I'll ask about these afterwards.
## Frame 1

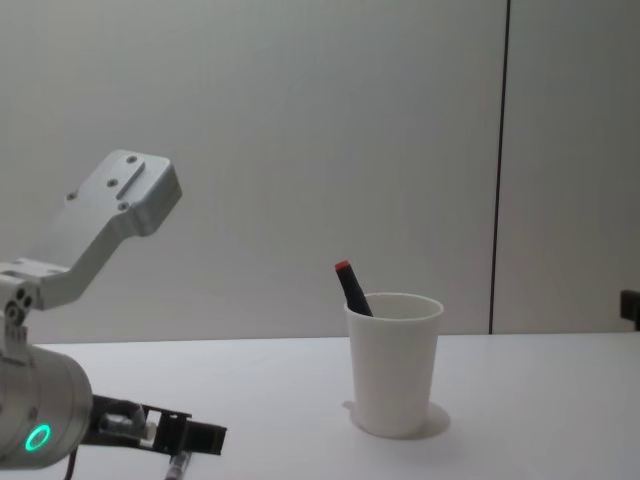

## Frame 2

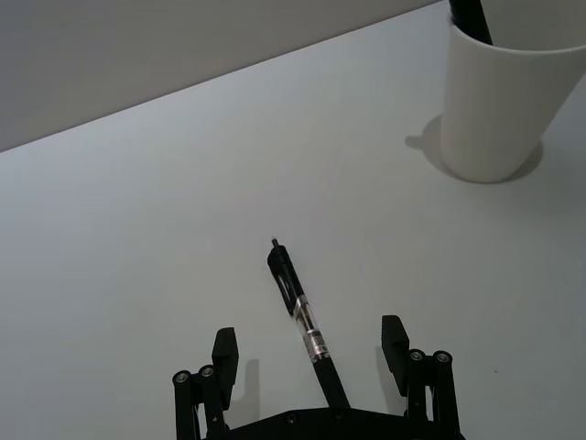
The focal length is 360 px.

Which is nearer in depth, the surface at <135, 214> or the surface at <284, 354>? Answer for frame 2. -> surface at <284, 354>
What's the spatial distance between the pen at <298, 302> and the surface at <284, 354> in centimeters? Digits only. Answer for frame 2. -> 3.2
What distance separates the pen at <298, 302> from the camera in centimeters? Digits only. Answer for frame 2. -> 22.9
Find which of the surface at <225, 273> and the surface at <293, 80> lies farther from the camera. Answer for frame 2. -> surface at <293, 80>
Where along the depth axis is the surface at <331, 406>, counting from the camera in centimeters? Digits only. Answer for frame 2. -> 19.3
